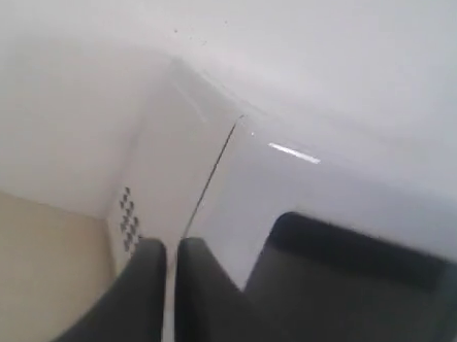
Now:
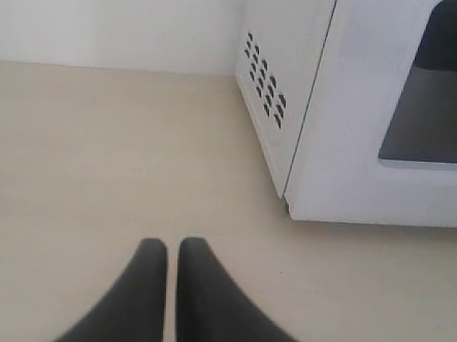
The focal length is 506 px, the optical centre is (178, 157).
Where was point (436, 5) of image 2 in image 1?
[282, 214]
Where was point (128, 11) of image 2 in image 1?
[16, 140]
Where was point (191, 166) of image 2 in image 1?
[43, 309]
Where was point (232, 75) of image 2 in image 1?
[103, 219]
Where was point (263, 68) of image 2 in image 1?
[134, 224]
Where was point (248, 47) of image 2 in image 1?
[123, 200]
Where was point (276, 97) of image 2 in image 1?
hidden
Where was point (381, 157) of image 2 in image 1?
hidden
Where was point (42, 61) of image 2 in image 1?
out of view
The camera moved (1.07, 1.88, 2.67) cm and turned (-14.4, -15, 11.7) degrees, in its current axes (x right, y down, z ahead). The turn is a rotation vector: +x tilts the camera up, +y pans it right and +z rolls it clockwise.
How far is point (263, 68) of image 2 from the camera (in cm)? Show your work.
Match in image 1: (134, 224)
Lens distortion: small
With the camera's turn undone = (134, 224) rotated by (14.4, 15, -11.7) degrees = (269, 90)
Parallax in y = 90 - 68 = 22 px
Pixels from centre = 90 - 157 = -67 px
Depth = (focal length * move down - pixels from centre * move ahead) / parallax = (506 * 1.88 - (-67) * 2.67) / 22 = (951.28 - (-178.89)) / 22 = 1130.17 / 22 = 51.4 cm
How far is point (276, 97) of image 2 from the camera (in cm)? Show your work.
Match in image 1: hidden, so can't triangulate
Depth by eye ≈ 46.4 cm
